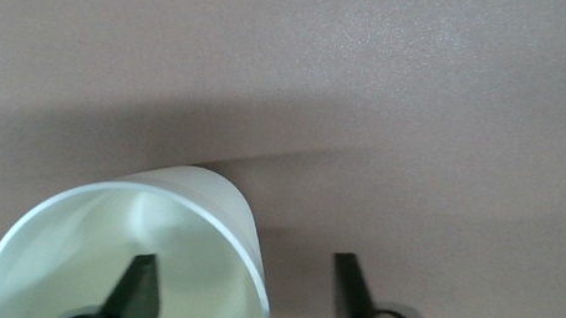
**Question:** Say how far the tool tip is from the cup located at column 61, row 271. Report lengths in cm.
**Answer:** The distance from the fingertips to the cup located at column 61, row 271 is 6.2 centimeters.

